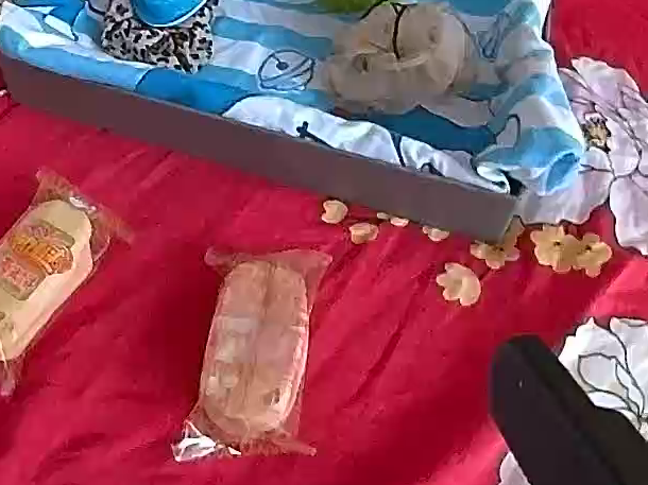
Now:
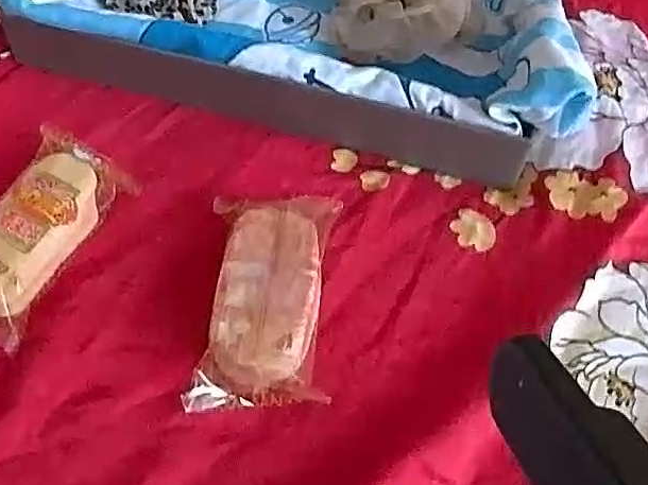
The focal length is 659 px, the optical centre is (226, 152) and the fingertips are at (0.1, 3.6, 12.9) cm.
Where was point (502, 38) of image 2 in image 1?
[495, 90]
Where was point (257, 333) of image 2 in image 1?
[246, 387]
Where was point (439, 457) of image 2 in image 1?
out of view
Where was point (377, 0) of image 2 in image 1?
[372, 50]
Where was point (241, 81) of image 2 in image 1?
[235, 132]
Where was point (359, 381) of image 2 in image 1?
[345, 432]
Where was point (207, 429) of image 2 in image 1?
[197, 477]
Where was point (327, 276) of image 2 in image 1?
[315, 328]
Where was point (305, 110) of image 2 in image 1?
[297, 162]
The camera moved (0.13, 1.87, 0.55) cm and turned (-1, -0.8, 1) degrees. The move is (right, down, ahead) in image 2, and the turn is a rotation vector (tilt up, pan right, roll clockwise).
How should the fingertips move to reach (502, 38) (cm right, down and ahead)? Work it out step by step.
In image 1: (495, 90)
Lens distortion: too large to triangulate
Depth by eye ≈ 33.0 cm
Right of the camera ≈ 15.0 cm
Down from the camera ≈ -6.1 cm
From the fingertips = (right, down, depth) - fingertips = (15.0, -6.1, 33.0) - (0.1, 3.6, 12.9) = (14.9, -9.7, 20.1) cm
Between the fingers? no
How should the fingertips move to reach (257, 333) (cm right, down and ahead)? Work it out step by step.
In image 1: (246, 387)
Lens distortion: too large to triangulate
Depth by eye ≈ 23.9 cm
Right of the camera ≈ 1.2 cm
Down from the camera ≈ 6.8 cm
From the fingertips = (right, down, depth) - fingertips = (1.2, 6.8, 23.9) - (0.1, 3.6, 12.9) = (1.1, 3.2, 11.0) cm
Between the fingers? no
